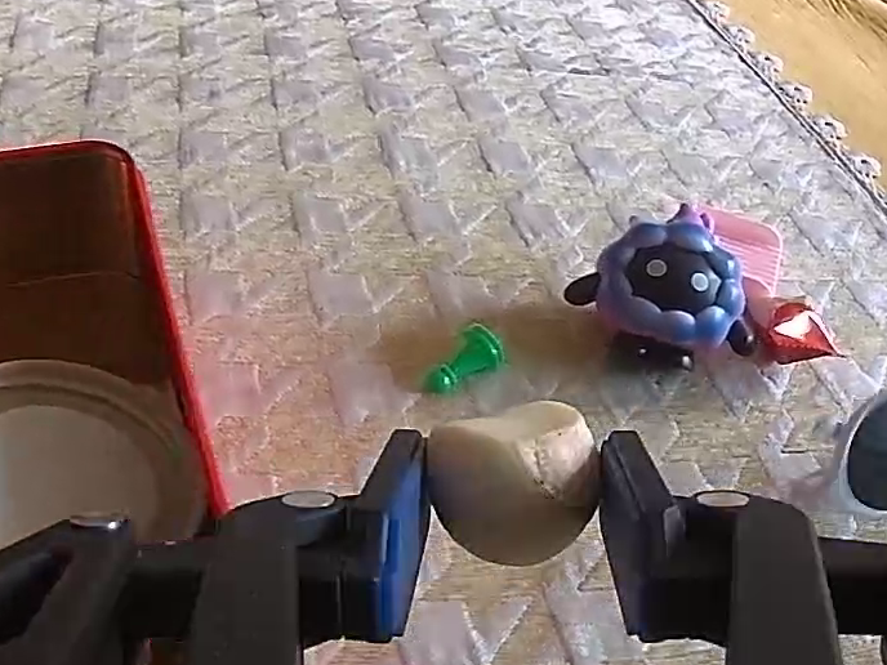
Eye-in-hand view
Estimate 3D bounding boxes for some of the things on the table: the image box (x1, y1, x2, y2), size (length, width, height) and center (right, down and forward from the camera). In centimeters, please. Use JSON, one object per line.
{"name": "green push pin", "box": [423, 322, 505, 394], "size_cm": [2.3, 1.3, 1.5], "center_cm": [0.6, 1.0, 31.1]}

